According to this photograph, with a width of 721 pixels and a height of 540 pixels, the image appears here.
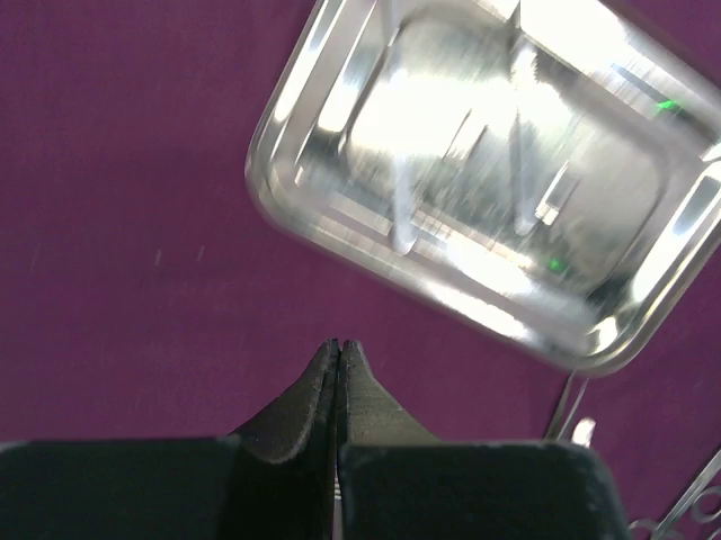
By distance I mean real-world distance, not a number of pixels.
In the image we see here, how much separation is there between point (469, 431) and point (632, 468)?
0.403 feet

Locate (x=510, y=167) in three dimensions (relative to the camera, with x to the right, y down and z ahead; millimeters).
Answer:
(75, -56, 230)

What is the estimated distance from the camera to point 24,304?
0.749 feet

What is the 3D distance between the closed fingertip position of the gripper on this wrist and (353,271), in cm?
9.4

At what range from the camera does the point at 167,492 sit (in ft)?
0.101

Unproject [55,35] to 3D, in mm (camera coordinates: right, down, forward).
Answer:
(-141, -108, 196)

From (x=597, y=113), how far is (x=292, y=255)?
0.579ft

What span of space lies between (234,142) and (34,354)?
0.528 feet

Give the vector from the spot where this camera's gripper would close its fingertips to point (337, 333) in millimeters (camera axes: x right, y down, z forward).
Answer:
(-9, 9, 100)

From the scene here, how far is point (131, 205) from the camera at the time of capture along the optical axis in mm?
219

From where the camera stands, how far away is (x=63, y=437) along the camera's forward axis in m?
0.251

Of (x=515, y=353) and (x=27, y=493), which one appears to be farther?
(x=515, y=353)

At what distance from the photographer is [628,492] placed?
30.0 centimetres

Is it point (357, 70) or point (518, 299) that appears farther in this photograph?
point (518, 299)

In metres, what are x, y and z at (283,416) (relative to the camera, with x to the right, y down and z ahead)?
(-0.016, 0.027, 0.084)

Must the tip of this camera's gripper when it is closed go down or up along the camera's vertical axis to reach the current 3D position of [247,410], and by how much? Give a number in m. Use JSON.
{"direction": "down", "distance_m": 0.056}

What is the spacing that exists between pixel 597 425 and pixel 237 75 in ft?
0.969

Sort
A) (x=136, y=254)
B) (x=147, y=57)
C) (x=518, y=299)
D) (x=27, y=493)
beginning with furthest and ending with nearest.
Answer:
(x=518, y=299) > (x=136, y=254) > (x=147, y=57) > (x=27, y=493)

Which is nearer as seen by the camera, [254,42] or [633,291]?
[254,42]

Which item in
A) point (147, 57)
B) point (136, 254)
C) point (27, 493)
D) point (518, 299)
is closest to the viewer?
point (27, 493)

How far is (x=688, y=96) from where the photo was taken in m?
0.229

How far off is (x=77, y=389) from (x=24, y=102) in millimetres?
151

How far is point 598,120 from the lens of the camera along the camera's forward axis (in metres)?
0.228

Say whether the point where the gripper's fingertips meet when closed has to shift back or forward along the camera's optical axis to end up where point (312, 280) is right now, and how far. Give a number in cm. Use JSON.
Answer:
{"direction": "forward", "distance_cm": 9.0}

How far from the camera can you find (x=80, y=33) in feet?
0.645

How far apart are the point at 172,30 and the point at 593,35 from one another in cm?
20.2

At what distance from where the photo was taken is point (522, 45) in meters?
0.214
